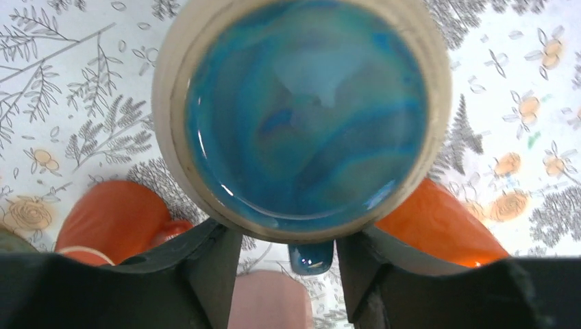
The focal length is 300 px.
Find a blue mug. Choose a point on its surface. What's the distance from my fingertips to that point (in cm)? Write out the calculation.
Where the fingertips would meet: pixel (287, 204), depth ≈ 14.9 cm
Blue mug: pixel (301, 116), depth ≈ 7.7 cm
Ahead = object depth - fingertip depth = 7.7 - 14.9 = -7.2 cm
Right of the fingertips ≈ 0.5 cm
Down from the fingertips ≈ -3.2 cm
Straight-line distance = √(ahead² + right² + down²) = √((-7.2)² + 0.5² + (-3.2)²) = 7.9 cm
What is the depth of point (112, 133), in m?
0.19
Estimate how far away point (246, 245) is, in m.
0.24
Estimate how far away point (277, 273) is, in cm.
25.1
